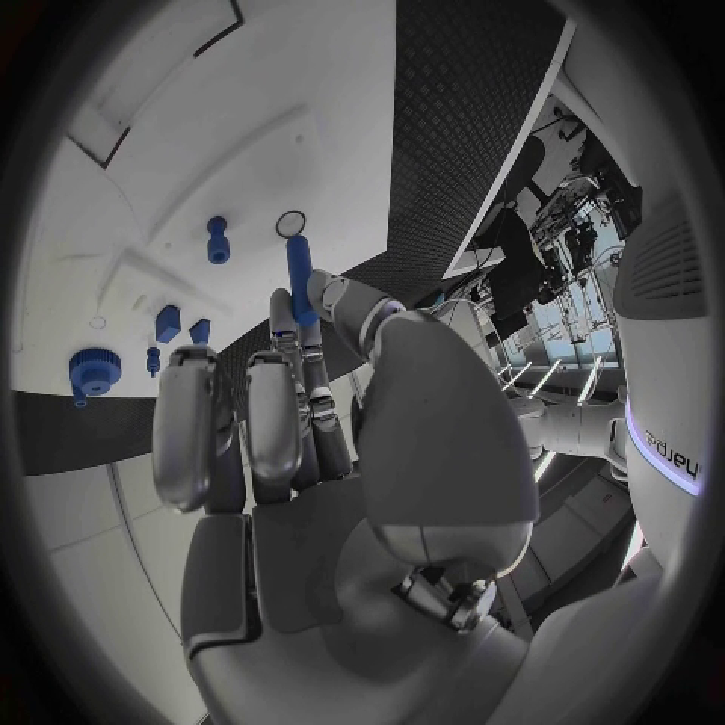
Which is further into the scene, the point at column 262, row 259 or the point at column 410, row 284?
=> The point at column 410, row 284.
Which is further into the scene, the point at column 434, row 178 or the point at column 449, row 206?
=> The point at column 449, row 206.
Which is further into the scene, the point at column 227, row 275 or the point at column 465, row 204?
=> The point at column 465, row 204.
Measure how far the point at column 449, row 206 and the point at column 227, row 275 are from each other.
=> 249 millimeters.
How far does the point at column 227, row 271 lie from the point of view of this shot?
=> 135 millimeters.
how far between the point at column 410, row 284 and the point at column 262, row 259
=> 313 millimeters.
